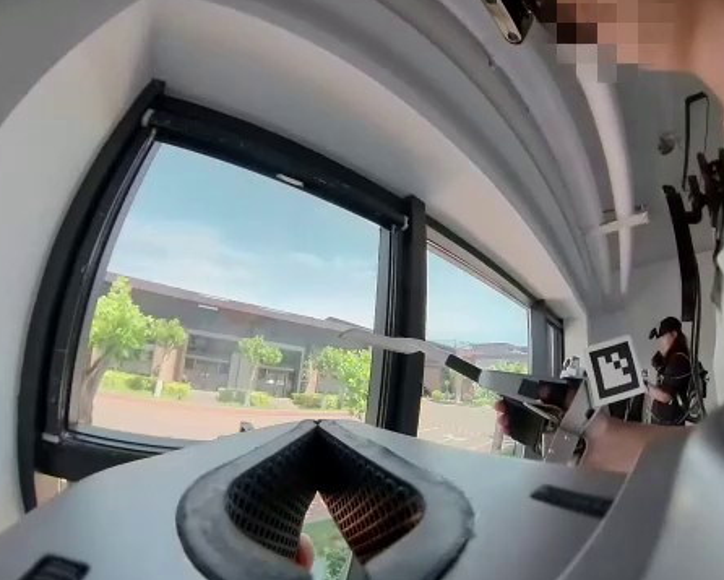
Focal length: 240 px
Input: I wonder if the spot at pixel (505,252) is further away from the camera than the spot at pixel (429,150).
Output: yes
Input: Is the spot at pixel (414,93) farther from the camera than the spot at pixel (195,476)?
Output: yes
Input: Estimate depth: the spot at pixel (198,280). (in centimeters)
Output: 53.3 cm
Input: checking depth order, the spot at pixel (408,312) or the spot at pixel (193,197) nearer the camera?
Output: the spot at pixel (193,197)
